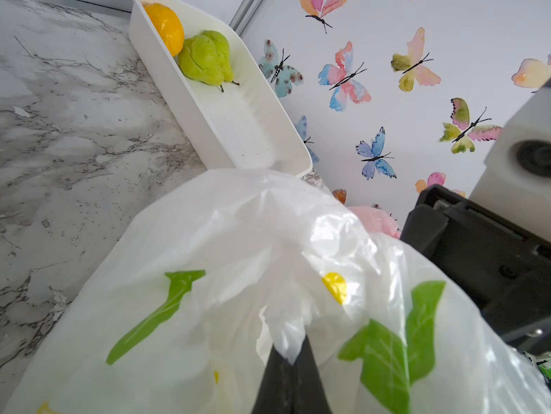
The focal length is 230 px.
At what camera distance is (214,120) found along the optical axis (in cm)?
45.4

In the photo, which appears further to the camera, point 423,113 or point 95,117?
point 423,113

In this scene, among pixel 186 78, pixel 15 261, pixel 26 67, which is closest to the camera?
pixel 15 261

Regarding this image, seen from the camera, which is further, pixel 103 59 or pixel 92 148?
pixel 103 59

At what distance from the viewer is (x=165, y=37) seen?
0.374 metres

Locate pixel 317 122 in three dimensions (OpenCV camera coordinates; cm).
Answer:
(12.8, -23.6, 70.7)

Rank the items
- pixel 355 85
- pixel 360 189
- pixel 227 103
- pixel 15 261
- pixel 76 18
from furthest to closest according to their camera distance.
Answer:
pixel 360 189, pixel 355 85, pixel 227 103, pixel 76 18, pixel 15 261

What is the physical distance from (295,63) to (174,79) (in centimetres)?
43.7

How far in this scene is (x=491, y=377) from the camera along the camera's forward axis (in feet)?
0.223

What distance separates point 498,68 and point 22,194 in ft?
2.666

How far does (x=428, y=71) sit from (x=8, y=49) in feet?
2.376

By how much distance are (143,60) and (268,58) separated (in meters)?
0.413

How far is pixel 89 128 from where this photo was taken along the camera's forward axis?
0.288 meters

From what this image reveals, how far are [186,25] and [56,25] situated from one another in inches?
7.89

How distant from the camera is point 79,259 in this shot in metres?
0.227

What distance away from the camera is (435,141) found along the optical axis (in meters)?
0.595

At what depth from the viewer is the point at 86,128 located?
28.5cm

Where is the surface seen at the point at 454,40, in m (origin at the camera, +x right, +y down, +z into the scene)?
(0.399, -0.345, 0.509)

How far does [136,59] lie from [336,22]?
479 millimetres

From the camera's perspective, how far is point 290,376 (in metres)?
0.069

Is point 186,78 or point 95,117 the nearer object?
point 95,117

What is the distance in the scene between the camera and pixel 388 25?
0.549 meters

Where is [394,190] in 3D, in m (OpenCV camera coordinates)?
(0.358, -0.046, 0.685)
